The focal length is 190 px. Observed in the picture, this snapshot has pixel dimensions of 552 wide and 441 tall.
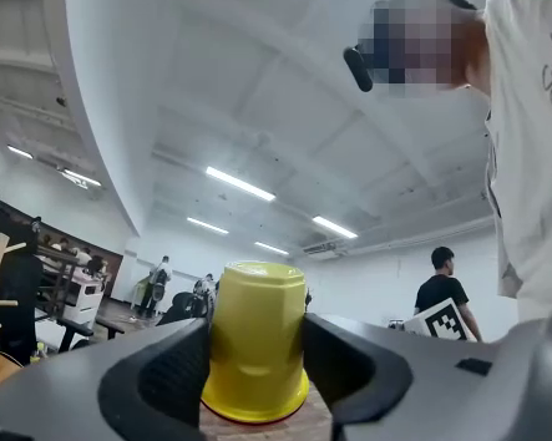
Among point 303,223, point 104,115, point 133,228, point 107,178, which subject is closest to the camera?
point 104,115

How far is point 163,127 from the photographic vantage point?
2.902m

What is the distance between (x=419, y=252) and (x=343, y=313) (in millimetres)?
2611

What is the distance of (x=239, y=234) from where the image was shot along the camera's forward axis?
6893 millimetres

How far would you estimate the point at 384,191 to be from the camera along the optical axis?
3841 millimetres

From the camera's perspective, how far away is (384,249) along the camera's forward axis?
4.779 metres

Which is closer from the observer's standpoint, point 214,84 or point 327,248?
point 214,84

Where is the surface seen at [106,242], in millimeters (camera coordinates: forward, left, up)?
(4317, 5066, -662)

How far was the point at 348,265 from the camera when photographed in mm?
5521

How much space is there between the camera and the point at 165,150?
3.417 m

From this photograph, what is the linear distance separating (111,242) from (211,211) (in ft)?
10.872

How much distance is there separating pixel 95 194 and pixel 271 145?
5.651 meters

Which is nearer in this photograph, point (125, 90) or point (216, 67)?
point (125, 90)

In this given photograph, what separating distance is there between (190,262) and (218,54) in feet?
18.639

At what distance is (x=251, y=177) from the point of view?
408.3 cm

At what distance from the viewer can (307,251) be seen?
6.235m

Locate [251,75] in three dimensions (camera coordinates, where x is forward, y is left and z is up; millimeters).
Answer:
(2112, 281, 1924)

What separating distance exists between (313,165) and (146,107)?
2983 millimetres

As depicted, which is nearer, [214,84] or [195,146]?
[214,84]

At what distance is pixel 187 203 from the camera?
5.281 metres

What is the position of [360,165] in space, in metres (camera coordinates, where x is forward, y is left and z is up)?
(3.315, -1.575, 1.016)

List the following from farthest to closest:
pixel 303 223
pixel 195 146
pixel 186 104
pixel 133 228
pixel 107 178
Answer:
pixel 303 223, pixel 133 228, pixel 195 146, pixel 186 104, pixel 107 178

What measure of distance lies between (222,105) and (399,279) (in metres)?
5.253
